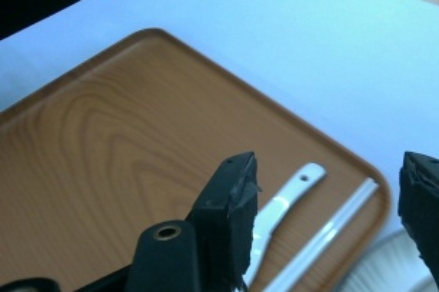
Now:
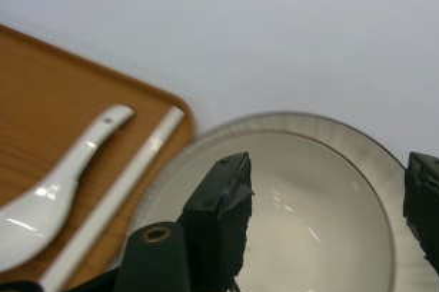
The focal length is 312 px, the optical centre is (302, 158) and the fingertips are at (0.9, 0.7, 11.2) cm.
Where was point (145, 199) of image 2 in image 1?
[349, 287]
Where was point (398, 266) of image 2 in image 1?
out of view
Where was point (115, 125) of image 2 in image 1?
[310, 184]
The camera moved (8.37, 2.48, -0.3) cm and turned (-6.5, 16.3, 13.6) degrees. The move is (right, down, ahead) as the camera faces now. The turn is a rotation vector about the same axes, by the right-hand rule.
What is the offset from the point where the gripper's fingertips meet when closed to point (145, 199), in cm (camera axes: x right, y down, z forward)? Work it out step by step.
In image 1: (349, 287)
Lens distortion: small
With the camera's turn undone = (349, 287) rotated by (6.5, -16.3, -13.6) degrees = (284, 242)
Shift in x = 284 - 145 = 139 px
Pixels from centre = 284 - 302 = -18 px
Depth = (focal length × move right - pixels from centre × move ahead) / shift = (312 × 8.37 - (-18) × (-0.3)) / 139 = (2611.44 - 5.4) / 139 = 2606.04 / 139 = 18.7 cm
Right of the camera = (x - centre x) × depth / focal length = (145 - 302) × 18.7 / 312 = -9.4 cm
Down from the camera = (y - centre y) × depth / focal length = (199 - 158) × 18.7 / 312 = 2.5 cm
Offset = (right, down, depth) - fingertips = (-9.4, 2.5, 18.7) - (0.9, 0.7, 11.2) = (-10.3, 1.8, 7.5) cm
Between the fingers? no
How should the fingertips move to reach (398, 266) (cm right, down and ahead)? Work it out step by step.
In image 1: out of view, so can't triangulate
Depth by eye ≈ 18.5 cm
Right of the camera = (x - centre x) × depth / focal length = (398 - 302) × 18.5 / 312 = 5.7 cm
Down from the camera = (y - centre y) × depth / focal length = (266 - 158) × 18.5 / 312 = 6.4 cm
Offset = (right, down, depth) - fingertips = (5.7, 6.4, 18.5) - (0.9, 0.7, 11.2) = (4.8, 5.7, 7.3) cm
Between the fingers? no
